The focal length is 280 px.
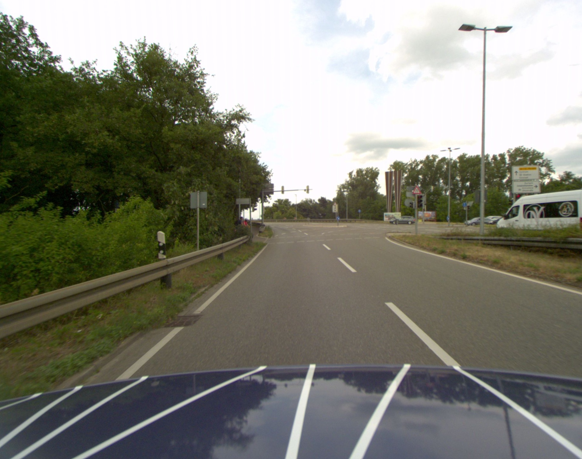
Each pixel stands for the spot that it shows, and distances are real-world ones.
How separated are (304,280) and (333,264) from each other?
2.99m

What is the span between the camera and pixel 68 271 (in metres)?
6.38

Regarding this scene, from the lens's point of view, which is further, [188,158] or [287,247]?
[287,247]

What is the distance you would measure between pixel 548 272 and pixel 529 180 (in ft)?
74.0

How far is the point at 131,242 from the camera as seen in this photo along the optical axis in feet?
28.8

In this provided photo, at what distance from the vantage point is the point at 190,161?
14443 millimetres

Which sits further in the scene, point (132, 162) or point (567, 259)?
point (132, 162)

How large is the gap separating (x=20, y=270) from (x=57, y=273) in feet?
1.61

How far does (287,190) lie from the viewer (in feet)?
133

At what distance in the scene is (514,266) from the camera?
7604 mm

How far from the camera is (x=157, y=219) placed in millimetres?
10007

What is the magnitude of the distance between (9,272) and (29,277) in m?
0.33

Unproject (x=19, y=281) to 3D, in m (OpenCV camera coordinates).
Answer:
(-4.65, 0.89, 5.25)

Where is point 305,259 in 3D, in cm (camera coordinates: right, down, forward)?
(65, 125, 1183)

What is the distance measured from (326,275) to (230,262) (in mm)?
3916

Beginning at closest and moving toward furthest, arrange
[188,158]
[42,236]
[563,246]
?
[42,236] < [563,246] < [188,158]

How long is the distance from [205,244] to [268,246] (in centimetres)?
706

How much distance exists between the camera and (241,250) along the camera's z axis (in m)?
14.0

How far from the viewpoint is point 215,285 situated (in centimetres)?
748

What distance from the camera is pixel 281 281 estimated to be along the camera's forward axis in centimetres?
786

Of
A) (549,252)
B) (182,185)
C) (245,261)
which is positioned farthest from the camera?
(182,185)

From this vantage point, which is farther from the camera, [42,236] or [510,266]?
[510,266]

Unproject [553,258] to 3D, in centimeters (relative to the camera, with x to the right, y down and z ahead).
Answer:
(825, 91, 814)
